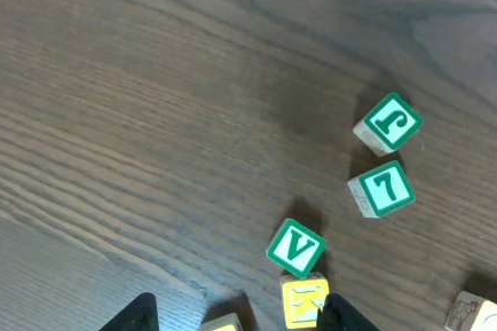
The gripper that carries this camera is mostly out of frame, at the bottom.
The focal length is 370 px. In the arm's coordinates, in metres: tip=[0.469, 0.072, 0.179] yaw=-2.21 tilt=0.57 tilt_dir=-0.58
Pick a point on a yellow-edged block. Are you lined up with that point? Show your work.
Yellow-edged block: at (305, 292)
Going straight down, the gripper lands at: (243, 256)
Error right in the picture ≈ 0.042 m
Error up in the picture ≈ -0.021 m
Picture right, in the arm's axes = (cos(yaw), sin(yaw)) = (cos(-2.21), sin(-2.21)) = (-0.597, -0.803)
Picture up, in the arm's axes = (-sin(yaw), cos(yaw)) = (0.803, -0.597)
Move = error right × picture right + error up × picture up = 0.042 × (-0.597, -0.803) + (-0.021) × (0.803, -0.597) = (-0.042, -0.021) m
Target = tip + move = (0.469, 0.072) + (-0.042, -0.021) = (0.427, 0.051) m
Length of the move = √((-0.042)² + (-0.021)²) = 0.047 m
Lined up (within 0.02 m)? 0.047 ≥ 0.02, so no
